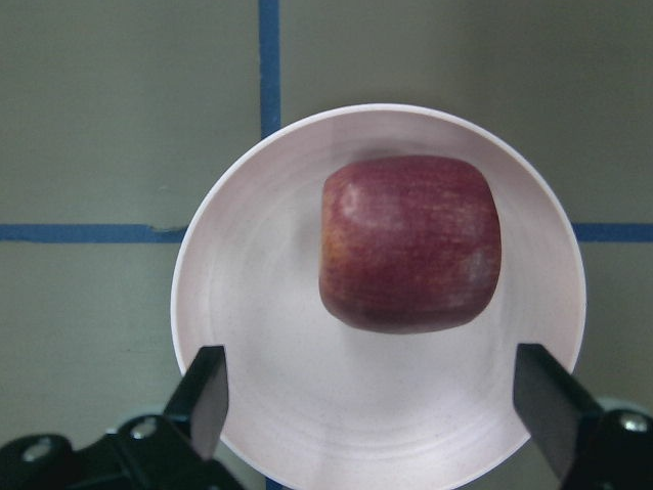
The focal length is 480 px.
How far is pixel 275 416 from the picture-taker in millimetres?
251

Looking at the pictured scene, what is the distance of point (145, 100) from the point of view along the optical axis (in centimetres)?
23.3

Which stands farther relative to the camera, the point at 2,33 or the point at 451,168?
the point at 2,33

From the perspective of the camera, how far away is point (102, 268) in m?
0.249

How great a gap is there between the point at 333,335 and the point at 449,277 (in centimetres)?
9.9

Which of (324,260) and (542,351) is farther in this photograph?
(324,260)

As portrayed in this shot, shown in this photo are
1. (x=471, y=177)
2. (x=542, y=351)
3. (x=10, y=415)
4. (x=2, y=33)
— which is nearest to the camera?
(x=542, y=351)

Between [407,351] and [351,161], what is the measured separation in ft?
0.339

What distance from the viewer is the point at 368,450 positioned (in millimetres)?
255

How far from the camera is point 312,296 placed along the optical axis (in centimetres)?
24.5

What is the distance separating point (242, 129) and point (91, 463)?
0.170 meters

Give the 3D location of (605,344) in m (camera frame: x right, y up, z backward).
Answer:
(0.149, -0.053, -0.253)

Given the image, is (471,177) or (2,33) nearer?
(471,177)

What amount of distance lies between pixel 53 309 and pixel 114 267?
4.1 cm

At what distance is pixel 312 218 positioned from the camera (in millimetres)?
236

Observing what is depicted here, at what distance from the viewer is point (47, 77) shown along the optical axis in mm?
231

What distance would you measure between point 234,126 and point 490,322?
0.535ft

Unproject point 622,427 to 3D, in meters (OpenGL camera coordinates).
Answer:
(0.061, -0.038, -0.098)

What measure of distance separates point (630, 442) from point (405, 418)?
17.2 centimetres

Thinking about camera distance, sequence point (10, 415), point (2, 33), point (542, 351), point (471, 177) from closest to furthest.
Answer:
point (542, 351), point (471, 177), point (2, 33), point (10, 415)

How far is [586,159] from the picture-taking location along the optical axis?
235mm

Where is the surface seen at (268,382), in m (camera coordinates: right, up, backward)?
(-0.030, -0.071, -0.250)

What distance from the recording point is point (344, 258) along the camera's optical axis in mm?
165
